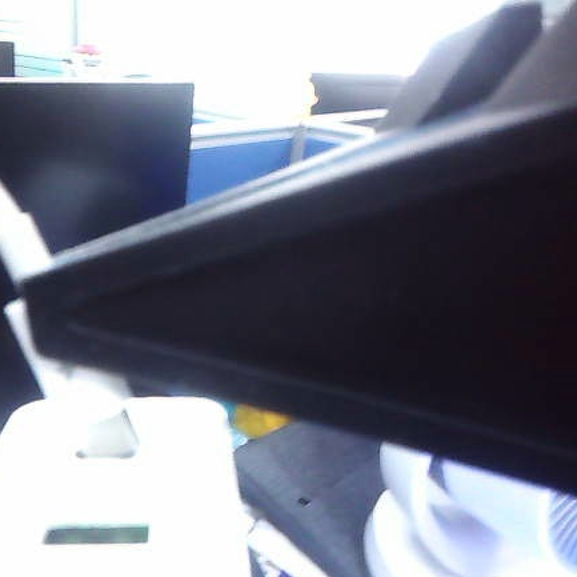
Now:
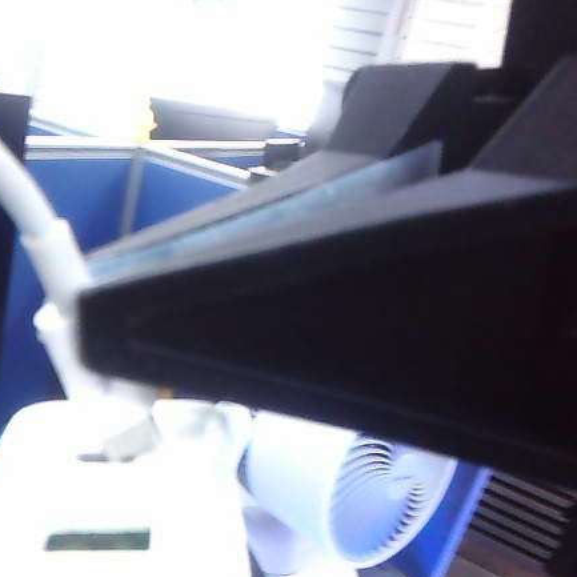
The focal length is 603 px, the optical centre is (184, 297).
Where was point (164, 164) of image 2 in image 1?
[328, 139]
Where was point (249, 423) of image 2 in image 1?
hidden
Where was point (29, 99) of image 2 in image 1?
[191, 86]
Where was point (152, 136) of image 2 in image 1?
[313, 112]
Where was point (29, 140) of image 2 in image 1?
[192, 130]
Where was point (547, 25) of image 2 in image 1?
out of view
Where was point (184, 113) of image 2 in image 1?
[345, 85]
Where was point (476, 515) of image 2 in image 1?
out of view
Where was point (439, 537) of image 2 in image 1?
out of view
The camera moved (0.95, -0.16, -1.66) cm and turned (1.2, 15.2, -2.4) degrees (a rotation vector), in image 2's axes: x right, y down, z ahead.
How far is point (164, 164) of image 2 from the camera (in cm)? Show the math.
Same point in image 1: (328, 139)
Lens distortion: small
Without the rotation = (328, 139) rotated by (-1.2, -15.2, 2.4) degrees = (171, 159)
Shift in x = 171 − 164 = 7 px, too small to triangulate
Depth ≈ 89.7 cm
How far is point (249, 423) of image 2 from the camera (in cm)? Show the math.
Same point in image 1: hidden, so can't triangulate
Depth ≈ 57.7 cm
